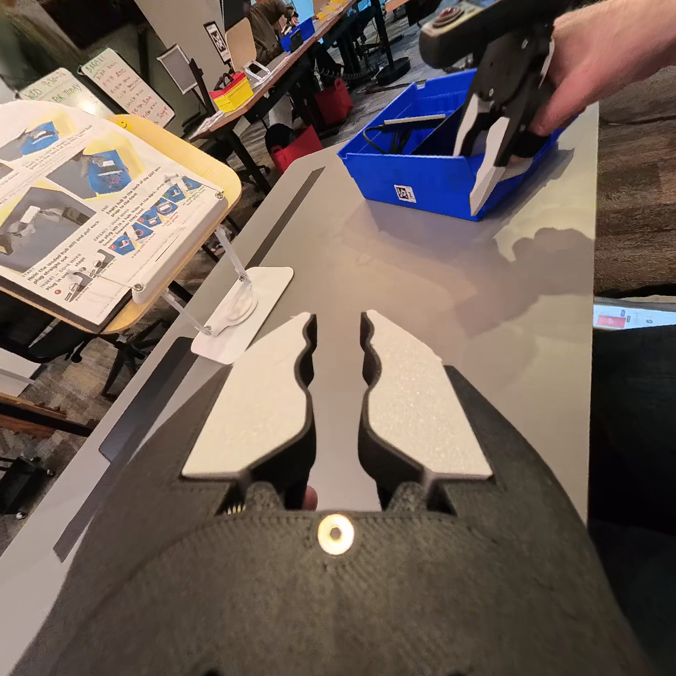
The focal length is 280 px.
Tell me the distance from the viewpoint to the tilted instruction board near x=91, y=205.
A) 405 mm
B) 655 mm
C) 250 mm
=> A
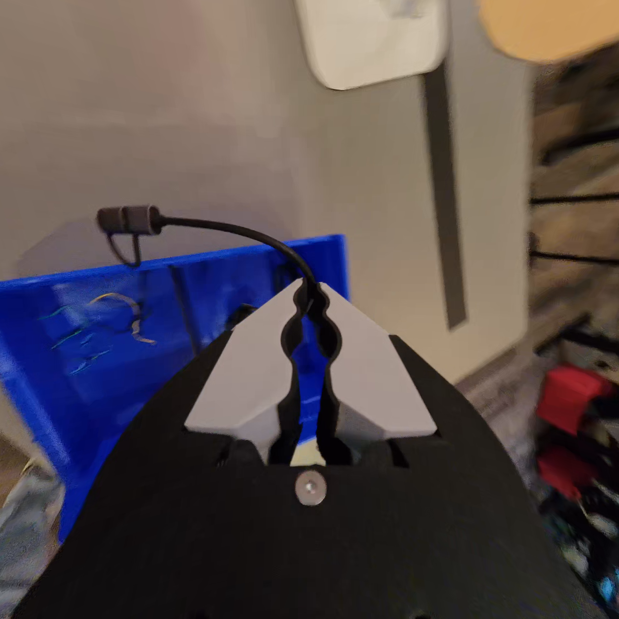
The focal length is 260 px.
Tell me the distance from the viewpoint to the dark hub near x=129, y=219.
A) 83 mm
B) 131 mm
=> B
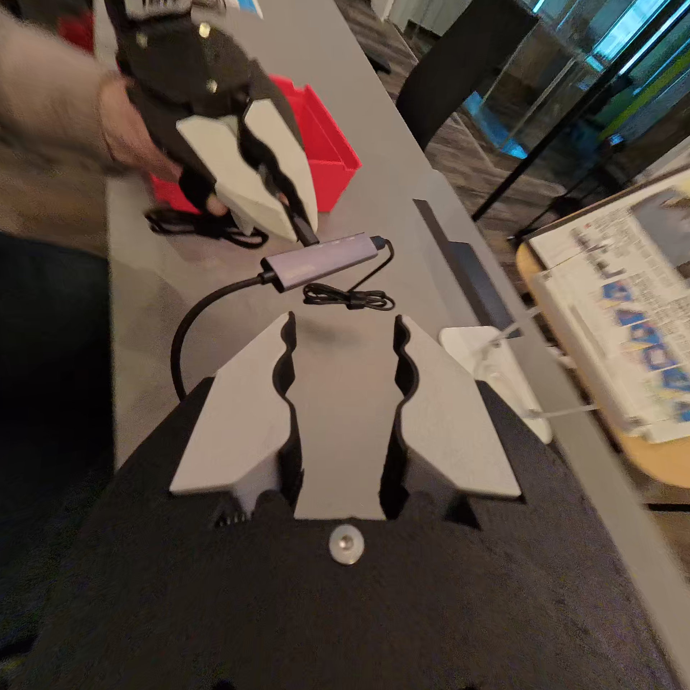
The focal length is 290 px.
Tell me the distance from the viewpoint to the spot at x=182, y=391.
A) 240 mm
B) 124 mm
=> A
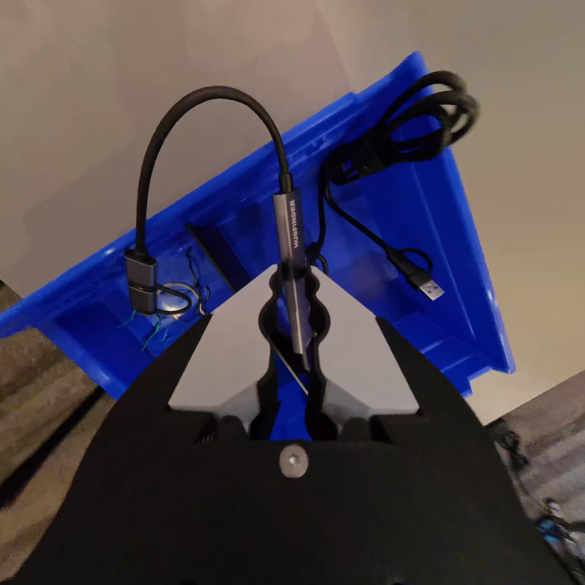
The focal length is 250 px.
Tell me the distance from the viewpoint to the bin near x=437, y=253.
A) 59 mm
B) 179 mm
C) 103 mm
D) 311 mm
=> B
